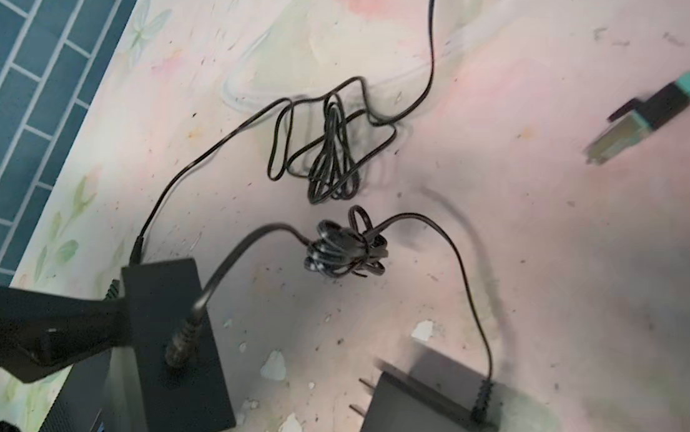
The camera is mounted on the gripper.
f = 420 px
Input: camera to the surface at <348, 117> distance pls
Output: 28.5 centimetres
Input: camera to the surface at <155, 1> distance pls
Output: 56.0 centimetres
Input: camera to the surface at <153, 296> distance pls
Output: 15.6 centimetres
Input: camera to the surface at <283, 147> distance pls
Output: 31.9 centimetres
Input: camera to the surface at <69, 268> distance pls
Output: 46.3 centimetres
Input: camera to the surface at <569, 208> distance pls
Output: 19.2 centimetres
